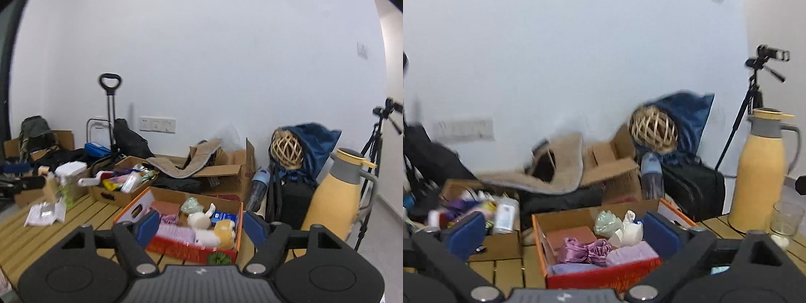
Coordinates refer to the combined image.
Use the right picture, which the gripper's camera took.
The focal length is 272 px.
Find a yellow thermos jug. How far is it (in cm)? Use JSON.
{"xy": [763, 170], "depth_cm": 51.7}
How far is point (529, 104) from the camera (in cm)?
109.5
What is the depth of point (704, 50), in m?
1.194
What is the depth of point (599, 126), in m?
1.167
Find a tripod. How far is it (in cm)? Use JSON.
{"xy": [756, 87], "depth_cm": 96.2}
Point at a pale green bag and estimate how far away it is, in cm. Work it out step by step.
Location: (606, 223)
Edge pixels: (597, 215), (613, 233)
Apparent span = √((613 - 597)² + (233 - 215)²) = 24 px
Real span ≈ 5.5 cm
Depth = focal length × real span / apparent span = 272 × 5.5 / 24 = 62.3 cm
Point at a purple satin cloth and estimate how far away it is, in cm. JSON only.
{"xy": [588, 248], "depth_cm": 51.9}
